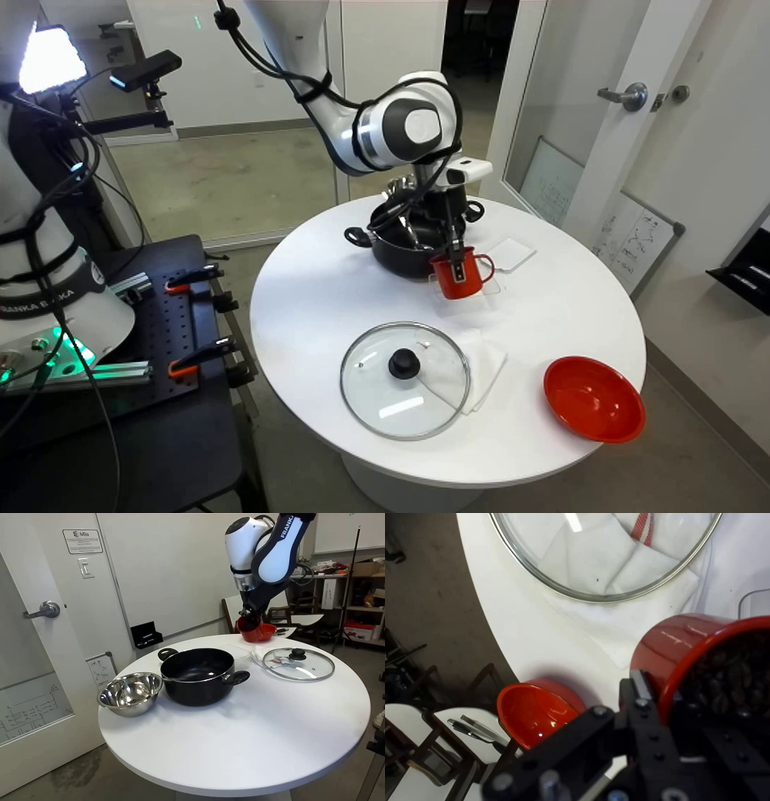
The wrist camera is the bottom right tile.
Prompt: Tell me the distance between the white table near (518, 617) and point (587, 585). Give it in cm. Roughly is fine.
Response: 14 centimetres

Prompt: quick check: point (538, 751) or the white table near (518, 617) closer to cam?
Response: point (538, 751)

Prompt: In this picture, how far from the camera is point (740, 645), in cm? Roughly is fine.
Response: 17 centimetres

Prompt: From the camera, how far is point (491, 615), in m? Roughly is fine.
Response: 0.46 metres

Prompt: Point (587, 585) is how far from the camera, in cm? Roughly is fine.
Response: 33 centimetres

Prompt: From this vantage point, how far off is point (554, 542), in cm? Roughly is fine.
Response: 33 centimetres

